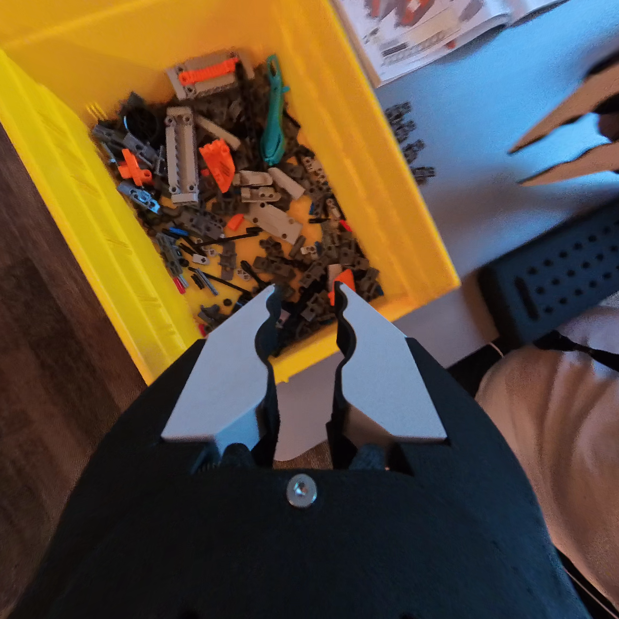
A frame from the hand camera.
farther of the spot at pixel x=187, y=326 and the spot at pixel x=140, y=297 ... The spot at pixel x=187, y=326
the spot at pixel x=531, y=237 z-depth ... 30.8 centimetres
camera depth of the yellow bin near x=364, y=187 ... 22.4 centimetres
